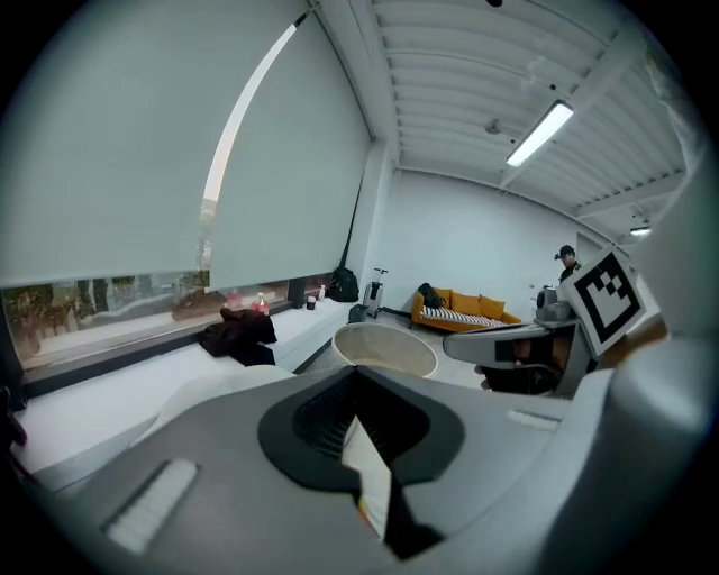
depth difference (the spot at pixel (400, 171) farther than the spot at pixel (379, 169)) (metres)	0.86
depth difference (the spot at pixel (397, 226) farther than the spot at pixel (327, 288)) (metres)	1.02
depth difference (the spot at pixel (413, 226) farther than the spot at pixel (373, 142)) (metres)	0.98
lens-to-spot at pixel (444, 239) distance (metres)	2.79
